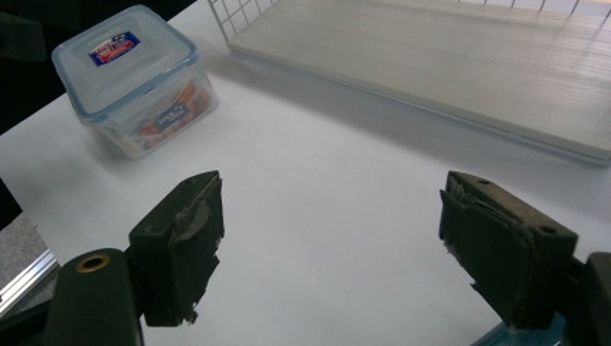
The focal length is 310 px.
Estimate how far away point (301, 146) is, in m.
0.288
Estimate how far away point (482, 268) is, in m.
0.081
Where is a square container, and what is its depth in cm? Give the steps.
Position in the image: (126, 71)
Opposite edges: (76, 115), (195, 47)
Apparent span = √((195 − 76)² + (115 − 47)²) = 137 px
Physical span ≈ 12.2 cm
Depth = focal length × physical span ÷ apparent span = 310 × 12.2 ÷ 137 = 27.6 cm
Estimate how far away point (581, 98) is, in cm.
23.5
